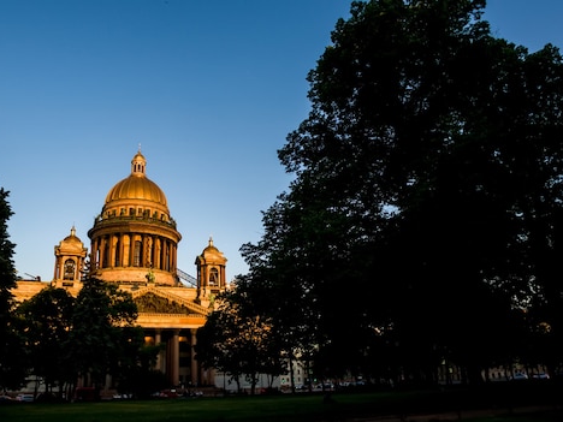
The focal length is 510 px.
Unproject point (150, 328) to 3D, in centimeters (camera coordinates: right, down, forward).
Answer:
(-1966, 1775, 7648)

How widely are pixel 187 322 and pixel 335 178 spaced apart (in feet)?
193

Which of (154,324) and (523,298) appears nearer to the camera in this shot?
(523,298)

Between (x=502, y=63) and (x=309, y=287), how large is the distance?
13372 mm

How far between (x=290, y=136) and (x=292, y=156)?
3.80ft

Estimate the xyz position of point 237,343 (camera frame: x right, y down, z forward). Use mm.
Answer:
(-5076, 15279, 58944)

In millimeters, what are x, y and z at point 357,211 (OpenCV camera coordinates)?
(3612, -3, 24315)

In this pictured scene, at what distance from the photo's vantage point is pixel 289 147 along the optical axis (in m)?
28.4

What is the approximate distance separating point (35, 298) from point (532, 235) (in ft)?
144

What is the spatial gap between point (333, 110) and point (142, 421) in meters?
16.7

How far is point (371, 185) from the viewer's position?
24.4 m

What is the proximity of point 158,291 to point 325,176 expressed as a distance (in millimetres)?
58224

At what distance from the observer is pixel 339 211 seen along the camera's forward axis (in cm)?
2344

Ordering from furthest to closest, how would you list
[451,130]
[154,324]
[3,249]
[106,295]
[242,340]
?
[154,324], [242,340], [106,295], [3,249], [451,130]

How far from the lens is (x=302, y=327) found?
31.2 meters

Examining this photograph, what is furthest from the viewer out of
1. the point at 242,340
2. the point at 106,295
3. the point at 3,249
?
the point at 242,340

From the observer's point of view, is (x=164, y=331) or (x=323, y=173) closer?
(x=323, y=173)

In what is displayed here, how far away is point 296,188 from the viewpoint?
2738cm

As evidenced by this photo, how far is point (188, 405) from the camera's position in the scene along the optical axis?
32.2 metres

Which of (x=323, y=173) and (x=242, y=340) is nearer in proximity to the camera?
(x=323, y=173)

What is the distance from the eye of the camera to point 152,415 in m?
22.9

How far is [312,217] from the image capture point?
71.3ft

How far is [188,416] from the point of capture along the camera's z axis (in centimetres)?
2163
